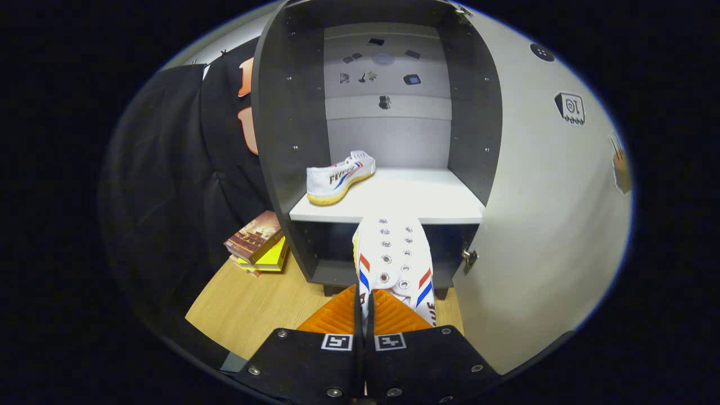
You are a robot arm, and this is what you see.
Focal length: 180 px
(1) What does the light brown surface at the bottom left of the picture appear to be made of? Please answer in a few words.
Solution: Wood or wood-effect laminate.
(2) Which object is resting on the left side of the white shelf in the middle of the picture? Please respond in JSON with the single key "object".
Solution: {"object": "shoe"}
(3) What's the camera's distance to the spot located at (253, 303)? Give it in millimeters. Answer in JSON.
Solution: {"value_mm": 402}
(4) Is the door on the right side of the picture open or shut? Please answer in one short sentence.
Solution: The door is open.
(5) i need the depth for the hinge located at (469, 257)
Give it in millimeters. Answer in JSON.
Solution: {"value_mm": 288}
